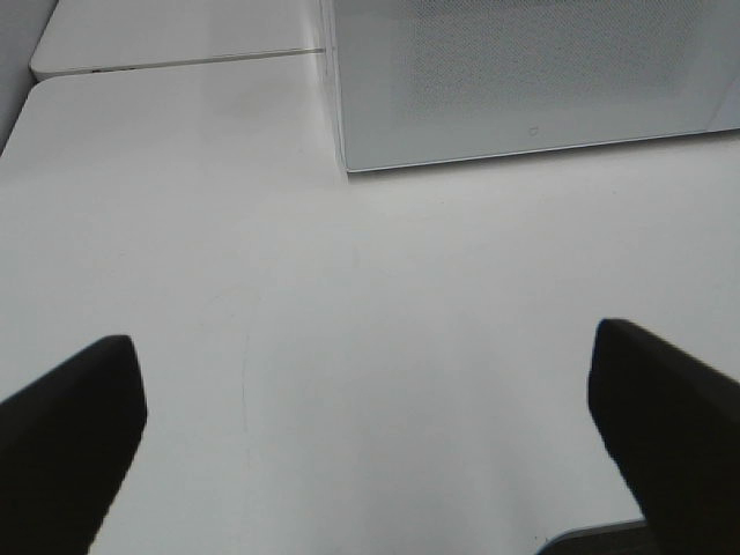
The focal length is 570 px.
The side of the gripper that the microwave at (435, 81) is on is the right.
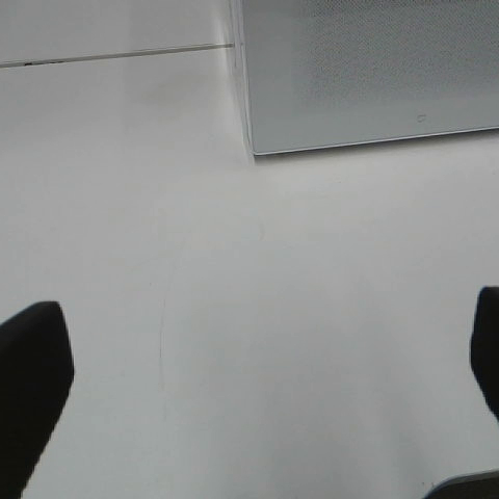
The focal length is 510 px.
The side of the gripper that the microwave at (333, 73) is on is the right.
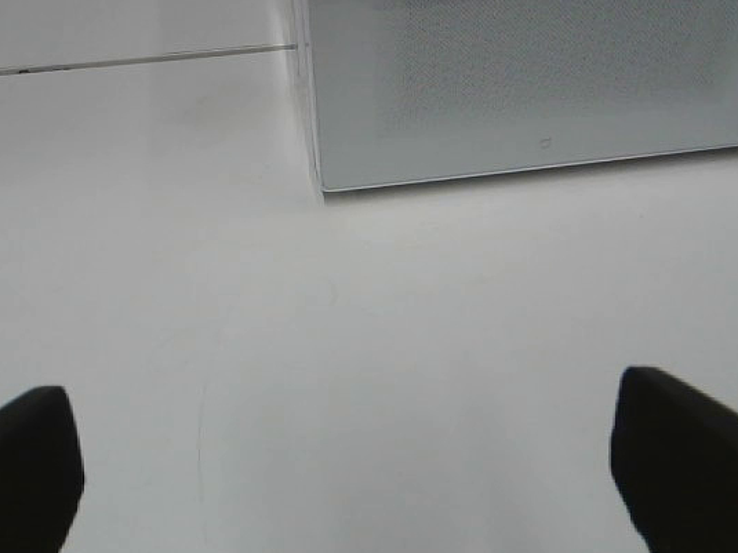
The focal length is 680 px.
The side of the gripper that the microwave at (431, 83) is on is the right.
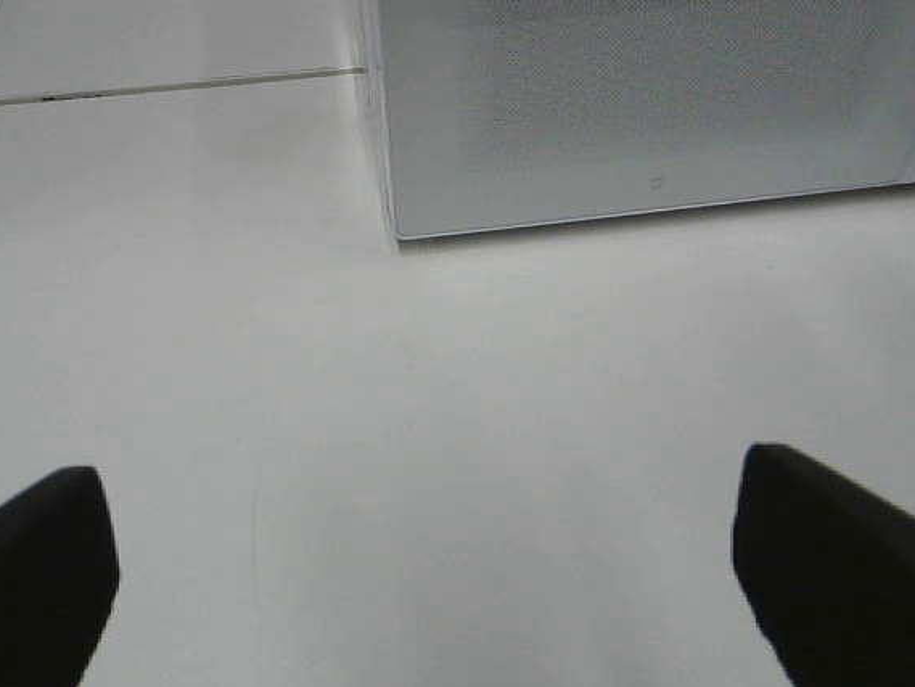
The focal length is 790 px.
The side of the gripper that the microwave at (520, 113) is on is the right.
